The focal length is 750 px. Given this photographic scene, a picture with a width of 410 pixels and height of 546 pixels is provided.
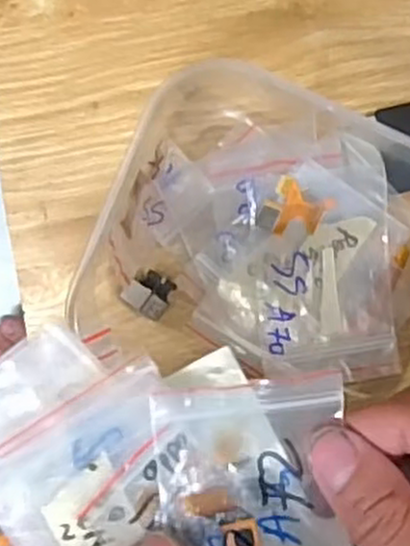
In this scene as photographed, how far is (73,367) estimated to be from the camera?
0.232 meters

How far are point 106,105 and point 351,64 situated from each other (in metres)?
0.112

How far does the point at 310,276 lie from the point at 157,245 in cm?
7.0

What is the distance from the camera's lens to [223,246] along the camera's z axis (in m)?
0.335

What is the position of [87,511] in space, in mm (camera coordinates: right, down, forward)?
(-35, 72, 238)

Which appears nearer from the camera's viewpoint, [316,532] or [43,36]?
[316,532]

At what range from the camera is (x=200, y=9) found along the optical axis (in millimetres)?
320

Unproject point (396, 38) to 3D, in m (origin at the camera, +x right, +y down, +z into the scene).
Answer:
(0.087, -0.106, 0.328)

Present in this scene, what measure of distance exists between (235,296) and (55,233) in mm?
85

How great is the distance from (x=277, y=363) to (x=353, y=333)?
3.7cm

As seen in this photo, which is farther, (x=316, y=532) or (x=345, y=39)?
(x=345, y=39)

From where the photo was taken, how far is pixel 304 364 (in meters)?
0.339

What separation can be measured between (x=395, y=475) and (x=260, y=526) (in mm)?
48

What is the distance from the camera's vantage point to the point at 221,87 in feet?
1.068

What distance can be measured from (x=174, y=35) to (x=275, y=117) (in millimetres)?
57

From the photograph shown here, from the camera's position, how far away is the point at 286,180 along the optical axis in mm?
321

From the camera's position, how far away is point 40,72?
0.322 m

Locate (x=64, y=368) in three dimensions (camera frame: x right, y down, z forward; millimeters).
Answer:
(-42, 28, 233)

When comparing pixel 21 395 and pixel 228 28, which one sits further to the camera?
pixel 228 28

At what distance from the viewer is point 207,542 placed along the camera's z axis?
24.9 cm

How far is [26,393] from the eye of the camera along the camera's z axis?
0.230 m
